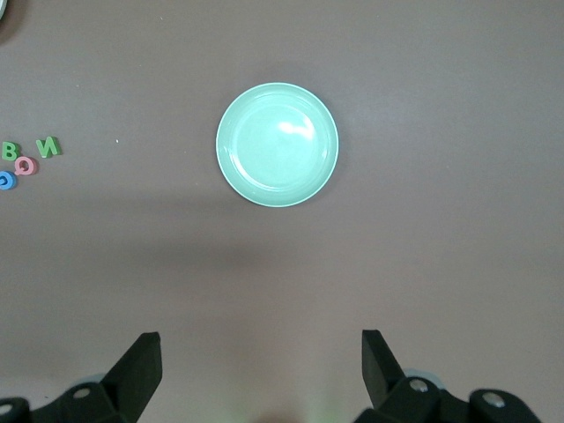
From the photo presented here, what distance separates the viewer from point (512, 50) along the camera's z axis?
0.534 meters

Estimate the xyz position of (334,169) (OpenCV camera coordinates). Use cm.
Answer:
(8.5, -7.3, 57.7)

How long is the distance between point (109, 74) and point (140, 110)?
0.249ft

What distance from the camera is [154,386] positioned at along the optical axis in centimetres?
14.2

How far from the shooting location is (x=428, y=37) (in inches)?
21.06

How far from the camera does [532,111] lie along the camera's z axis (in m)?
0.548

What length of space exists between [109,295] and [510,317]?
29.10 inches

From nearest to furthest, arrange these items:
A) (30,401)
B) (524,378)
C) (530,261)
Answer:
(530,261), (524,378), (30,401)

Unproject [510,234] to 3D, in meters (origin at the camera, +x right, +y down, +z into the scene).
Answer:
(0.393, 0.038, 0.586)

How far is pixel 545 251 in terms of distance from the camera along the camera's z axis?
1.934 ft

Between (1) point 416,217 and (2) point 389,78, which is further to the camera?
(1) point 416,217

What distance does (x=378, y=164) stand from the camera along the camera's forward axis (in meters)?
0.573

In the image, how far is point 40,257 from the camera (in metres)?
0.626

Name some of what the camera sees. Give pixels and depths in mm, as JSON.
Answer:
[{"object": "green plate", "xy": [278, 145], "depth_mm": 572}]

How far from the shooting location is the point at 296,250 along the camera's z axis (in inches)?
23.82

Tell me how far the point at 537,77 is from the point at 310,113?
0.365 m

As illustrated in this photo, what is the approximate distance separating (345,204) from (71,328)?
568 millimetres
